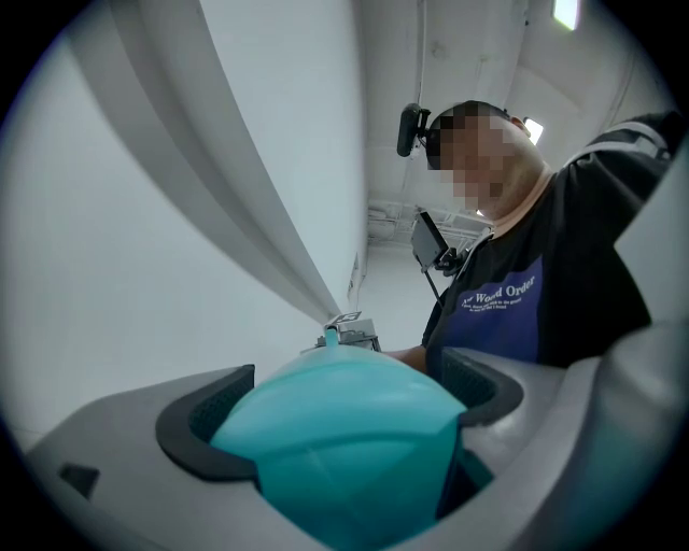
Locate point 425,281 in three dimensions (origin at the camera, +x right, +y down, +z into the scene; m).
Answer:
(1.314, 0.125, 2.591)

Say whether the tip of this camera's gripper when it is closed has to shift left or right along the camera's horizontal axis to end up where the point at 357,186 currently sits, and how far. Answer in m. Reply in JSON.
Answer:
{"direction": "right", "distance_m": 0.080}

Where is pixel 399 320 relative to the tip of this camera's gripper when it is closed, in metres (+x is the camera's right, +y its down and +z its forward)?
(0.781, 0.650, 2.247)

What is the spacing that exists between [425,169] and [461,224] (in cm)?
113.1

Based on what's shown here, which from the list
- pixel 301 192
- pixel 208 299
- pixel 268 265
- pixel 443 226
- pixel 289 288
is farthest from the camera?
pixel 443 226

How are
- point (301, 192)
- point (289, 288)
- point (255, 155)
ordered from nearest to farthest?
point (255, 155), point (301, 192), point (289, 288)

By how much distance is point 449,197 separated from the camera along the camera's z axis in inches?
74.81

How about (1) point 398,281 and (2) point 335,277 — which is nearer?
(2) point 335,277

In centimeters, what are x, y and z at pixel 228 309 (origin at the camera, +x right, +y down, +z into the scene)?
(-38.5, 11.4, 45.0)

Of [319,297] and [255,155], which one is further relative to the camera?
[319,297]

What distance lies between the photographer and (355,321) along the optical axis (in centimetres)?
28.1

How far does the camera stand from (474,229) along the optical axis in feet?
7.212

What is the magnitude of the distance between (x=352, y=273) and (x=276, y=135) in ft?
5.357

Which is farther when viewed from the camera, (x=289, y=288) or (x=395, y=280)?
(x=395, y=280)

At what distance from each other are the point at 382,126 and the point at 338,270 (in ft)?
4.946

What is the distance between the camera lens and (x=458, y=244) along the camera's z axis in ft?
8.468

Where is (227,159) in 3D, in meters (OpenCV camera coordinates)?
(-0.288, -0.274, 0.287)

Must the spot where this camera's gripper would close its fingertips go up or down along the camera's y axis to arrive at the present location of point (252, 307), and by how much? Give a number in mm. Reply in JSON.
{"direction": "down", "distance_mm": 75}

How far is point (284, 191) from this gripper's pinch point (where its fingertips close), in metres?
0.436

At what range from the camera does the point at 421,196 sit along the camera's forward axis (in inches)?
79.14

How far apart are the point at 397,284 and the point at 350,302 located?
0.969 metres

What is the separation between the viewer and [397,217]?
7.617 feet

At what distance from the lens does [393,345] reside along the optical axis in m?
2.188

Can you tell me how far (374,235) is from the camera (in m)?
2.822

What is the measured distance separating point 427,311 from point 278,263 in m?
2.381

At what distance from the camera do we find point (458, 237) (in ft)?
7.792

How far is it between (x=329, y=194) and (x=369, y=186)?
1.505m
